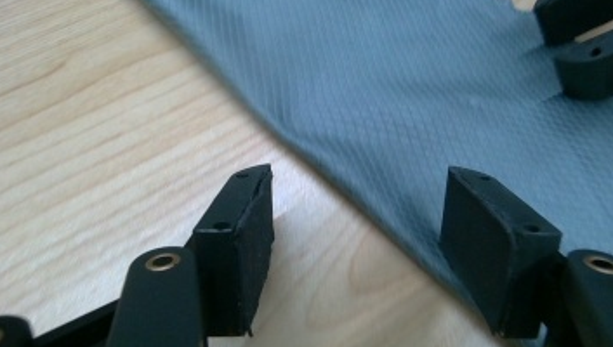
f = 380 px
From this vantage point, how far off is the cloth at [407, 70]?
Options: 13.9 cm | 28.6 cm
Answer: 13.9 cm
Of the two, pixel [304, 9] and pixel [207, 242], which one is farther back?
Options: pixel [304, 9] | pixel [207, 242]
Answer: pixel [304, 9]
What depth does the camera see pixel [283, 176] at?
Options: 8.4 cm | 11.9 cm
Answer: 11.9 cm
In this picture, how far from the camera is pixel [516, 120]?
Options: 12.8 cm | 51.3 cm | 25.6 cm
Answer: 12.8 cm
